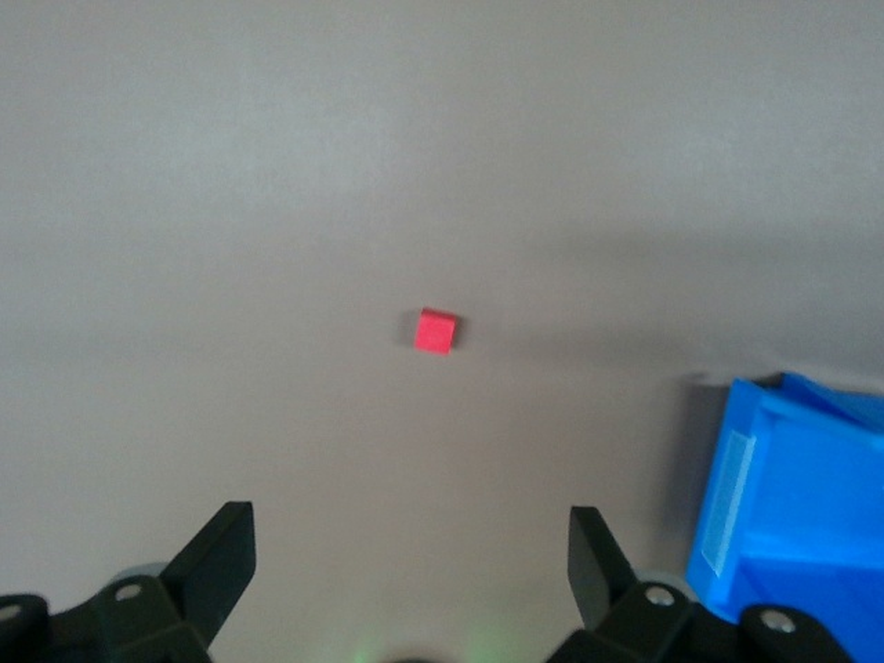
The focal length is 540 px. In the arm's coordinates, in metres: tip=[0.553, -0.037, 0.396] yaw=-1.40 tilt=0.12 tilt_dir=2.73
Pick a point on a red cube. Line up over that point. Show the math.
Red cube: pixel (434, 337)
Where the gripper would land: (461, 324)
Gap right in the image ≈ -0.026 m
Gap up in the image ≈ -0.008 m
Image right, in the arm's axes = (cos(yaw), sin(yaw)) = (cos(-1.40), sin(-1.40)) = (0.170, -0.985)
Image up, in the arm's axes = (-sin(yaw), cos(yaw)) = (0.985, 0.170)
Move = gap right × image right + gap up × image up = -0.026 × (0.170, -0.985) + (-0.008) × (0.985, 0.170) = (-0.012, 0.024) m
Target = tip + move = (0.553, -0.037) + (-0.012, 0.024) = (0.541, -0.013) m
Distance to move = √((-0.012)² + 0.024²) = 0.027 m
Lined up before moving (within 0.02 m)? 0.027 ≥ 0.02, so no
